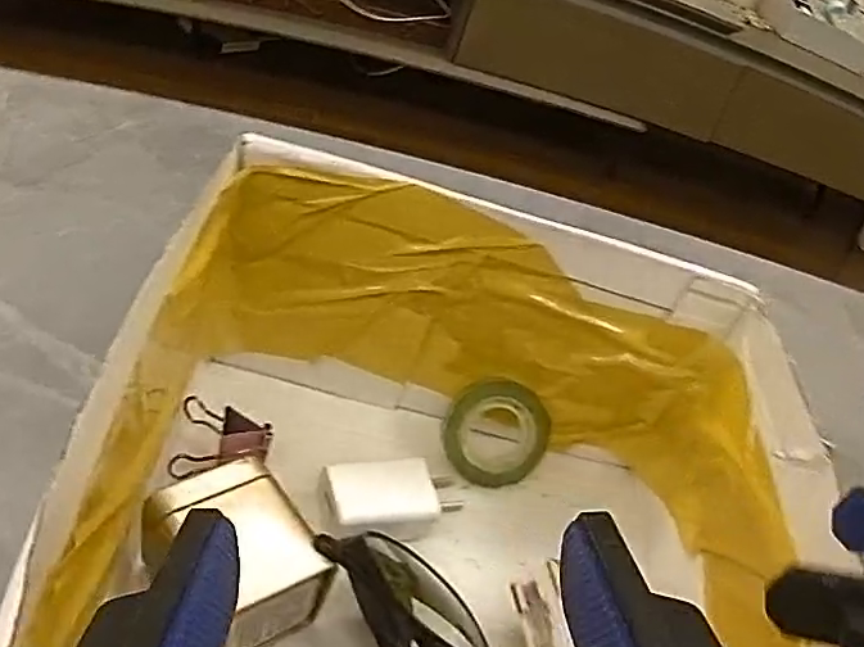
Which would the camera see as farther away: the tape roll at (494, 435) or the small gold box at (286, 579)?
I'd go with the tape roll.
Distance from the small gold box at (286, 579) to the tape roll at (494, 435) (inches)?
roughly 5.3 inches
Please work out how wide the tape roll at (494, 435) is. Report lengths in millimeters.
48 millimeters wide.
